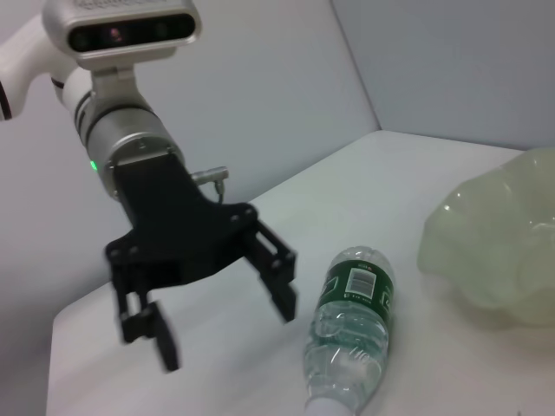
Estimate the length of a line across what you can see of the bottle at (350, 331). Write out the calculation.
True span ≈ 5.8 cm
Edges: (310, 327), (388, 336)
Span in pixels = √((388 − 310)² + (336 − 327)²) = 79 px
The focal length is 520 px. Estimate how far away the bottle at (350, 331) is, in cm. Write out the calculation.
Depth = focal length × true span ÷ span in pixels = 520 × 5.8 ÷ 79 = 38.2 cm
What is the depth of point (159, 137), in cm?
35.4
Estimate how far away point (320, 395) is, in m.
0.341
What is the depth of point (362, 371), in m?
0.359
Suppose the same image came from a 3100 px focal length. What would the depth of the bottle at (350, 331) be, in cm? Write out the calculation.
Depth = focal length × true span ÷ span in pixels = 3100 × 5.8 ÷ 79 = 227.6 cm
